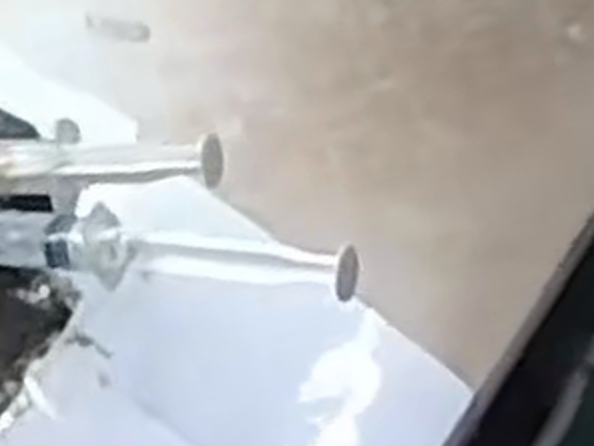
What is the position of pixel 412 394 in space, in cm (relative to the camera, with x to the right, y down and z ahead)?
(3.9, 5.8, 49.4)

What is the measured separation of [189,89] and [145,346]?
104 millimetres

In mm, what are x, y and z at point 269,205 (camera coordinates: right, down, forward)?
(-10, -6, 521)

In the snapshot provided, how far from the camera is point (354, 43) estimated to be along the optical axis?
555 mm

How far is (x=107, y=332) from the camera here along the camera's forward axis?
1.612 feet

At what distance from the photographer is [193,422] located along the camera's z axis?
479 millimetres

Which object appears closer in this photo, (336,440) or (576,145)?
(336,440)

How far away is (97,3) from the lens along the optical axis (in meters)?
0.554

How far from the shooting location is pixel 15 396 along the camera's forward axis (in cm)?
47.9

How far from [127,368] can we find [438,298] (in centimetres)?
11.2

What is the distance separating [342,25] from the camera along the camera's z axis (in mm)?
558

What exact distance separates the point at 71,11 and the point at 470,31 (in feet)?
0.497

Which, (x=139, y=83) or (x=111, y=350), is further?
(x=139, y=83)

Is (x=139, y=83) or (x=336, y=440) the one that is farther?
(x=139, y=83)

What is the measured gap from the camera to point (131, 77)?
21.25 inches

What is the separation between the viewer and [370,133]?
541mm

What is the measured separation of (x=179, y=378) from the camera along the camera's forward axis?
0.484 metres

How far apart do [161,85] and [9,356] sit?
0.388 ft

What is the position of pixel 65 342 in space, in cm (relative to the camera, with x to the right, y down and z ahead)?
(-7.8, 4.0, 49.0)

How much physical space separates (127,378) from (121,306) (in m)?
0.027

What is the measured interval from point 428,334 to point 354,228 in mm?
47
